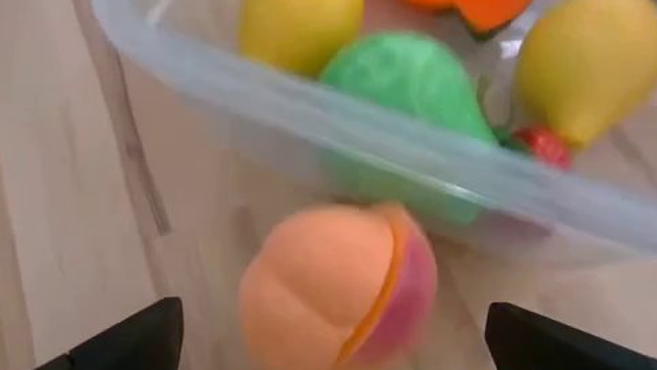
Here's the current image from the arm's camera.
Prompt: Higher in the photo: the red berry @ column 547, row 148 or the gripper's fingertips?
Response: the red berry @ column 547, row 148

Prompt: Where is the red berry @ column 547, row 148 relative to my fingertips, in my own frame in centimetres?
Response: 7.1 centimetres right; 3.5 centimetres up; 4.5 centimetres forward

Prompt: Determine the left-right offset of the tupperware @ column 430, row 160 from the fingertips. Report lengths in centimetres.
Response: 2.1 centimetres right

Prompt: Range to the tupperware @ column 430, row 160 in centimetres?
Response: about 9.8 centimetres

